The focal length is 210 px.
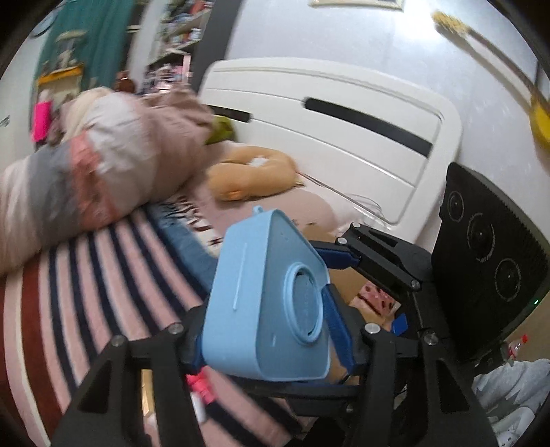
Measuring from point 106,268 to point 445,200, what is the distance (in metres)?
0.571

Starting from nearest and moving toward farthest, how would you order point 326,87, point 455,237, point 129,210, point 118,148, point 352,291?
point 455,237 < point 352,291 < point 118,148 < point 129,210 < point 326,87

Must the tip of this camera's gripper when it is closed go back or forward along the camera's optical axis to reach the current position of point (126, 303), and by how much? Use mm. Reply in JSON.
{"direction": "forward", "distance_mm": 191}

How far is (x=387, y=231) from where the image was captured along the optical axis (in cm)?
66.4

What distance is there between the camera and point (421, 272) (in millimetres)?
120

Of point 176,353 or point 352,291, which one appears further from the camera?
point 352,291

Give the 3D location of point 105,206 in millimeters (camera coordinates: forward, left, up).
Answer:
(432, 455, 71)

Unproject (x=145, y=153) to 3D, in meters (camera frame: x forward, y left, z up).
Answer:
(0.435, 0.325, 0.202)

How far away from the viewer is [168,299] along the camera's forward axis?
363mm

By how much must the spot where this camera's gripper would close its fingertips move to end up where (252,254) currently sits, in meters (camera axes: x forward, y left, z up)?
(-0.047, 0.009, 0.026)

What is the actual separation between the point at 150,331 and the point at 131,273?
157mm

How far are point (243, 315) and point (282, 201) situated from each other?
520 millimetres

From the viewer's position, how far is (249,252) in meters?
0.084

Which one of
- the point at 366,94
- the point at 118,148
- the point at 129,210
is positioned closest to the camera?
the point at 118,148

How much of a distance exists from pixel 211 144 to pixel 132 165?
1.409ft

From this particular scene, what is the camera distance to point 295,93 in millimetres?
754

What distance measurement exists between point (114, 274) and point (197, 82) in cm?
137.8

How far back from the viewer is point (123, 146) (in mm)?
385

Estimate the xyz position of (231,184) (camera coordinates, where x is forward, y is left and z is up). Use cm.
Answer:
(53.6, 11.3, 12.7)

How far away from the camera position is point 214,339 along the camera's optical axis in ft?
0.214

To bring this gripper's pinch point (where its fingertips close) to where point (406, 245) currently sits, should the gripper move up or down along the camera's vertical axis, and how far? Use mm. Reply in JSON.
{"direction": "up", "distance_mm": 25}

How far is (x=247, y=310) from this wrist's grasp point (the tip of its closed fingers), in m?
0.063

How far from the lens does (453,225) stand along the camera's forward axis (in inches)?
3.57

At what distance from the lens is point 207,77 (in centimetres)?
108.8

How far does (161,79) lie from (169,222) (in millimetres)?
1843

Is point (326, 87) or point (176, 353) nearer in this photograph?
point (176, 353)

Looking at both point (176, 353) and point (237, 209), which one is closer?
point (176, 353)
